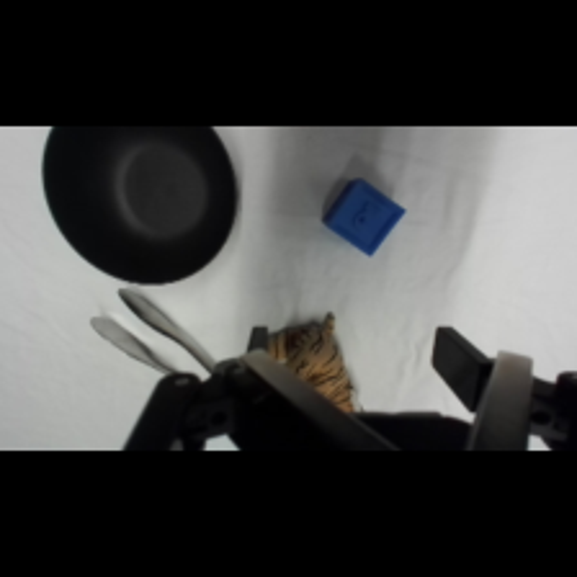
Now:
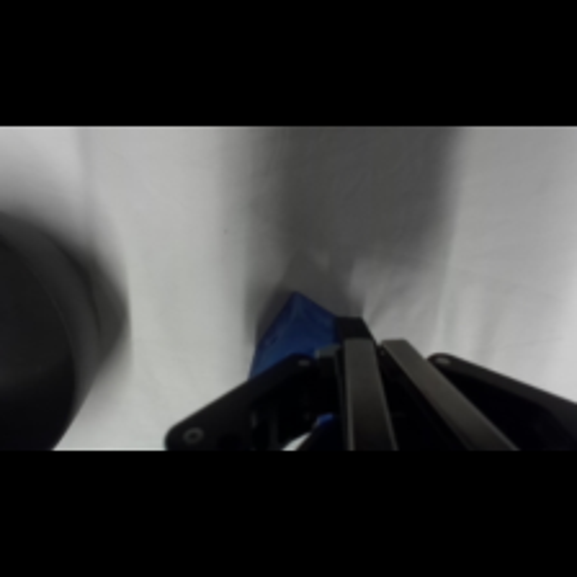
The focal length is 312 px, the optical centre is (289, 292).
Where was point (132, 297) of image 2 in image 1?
[247, 182]
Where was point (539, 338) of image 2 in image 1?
[502, 216]
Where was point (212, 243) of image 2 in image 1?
[301, 146]
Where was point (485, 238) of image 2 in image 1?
[470, 146]
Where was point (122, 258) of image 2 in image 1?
[243, 155]
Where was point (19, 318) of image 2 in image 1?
[173, 195]
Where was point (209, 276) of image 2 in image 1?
[297, 169]
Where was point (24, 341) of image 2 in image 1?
[174, 211]
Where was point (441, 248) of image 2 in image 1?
[443, 153]
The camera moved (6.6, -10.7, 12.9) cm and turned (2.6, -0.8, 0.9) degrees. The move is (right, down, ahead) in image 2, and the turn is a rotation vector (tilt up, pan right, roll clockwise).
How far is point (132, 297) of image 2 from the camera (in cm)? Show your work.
In image 1: (247, 182)
Lens distortion: small
Without the rotation = (247, 182) rotated by (-2.6, 0.8, -0.9) degrees = (250, 198)
Parallax in x = 250 − 132 = 118 px
Pixels from centre = 250 − 289 = -39 px
Depth = (focal length × move right − pixels from centre × move ahead) ÷ parallax = (312 × 6.6 − (-39) × 12.9) ÷ 118 = (2059.2 − (-503.1)) ÷ 118 = 2562.3 ÷ 118 = 21.7 cm
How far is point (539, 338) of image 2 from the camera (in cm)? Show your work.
In image 1: (502, 216)
Lens distortion: small
Without the rotation = (502, 216) rotated by (-2.6, 0.8, -0.9) degrees = (505, 227)
Parallax in y = 227 − 338 = -111 px
Pixels from centre = 227 − 292 = -65 px
Depth = (focal length × move down − pixels from centre × move ahead) ÷ parallax = (312 × (-10.7) − (-65) × 12.9) ÷ (-111) = (-3338.4 − (-838.5)) ÷ (-111) = -2499.9 ÷ (-111) = 22.5 cm
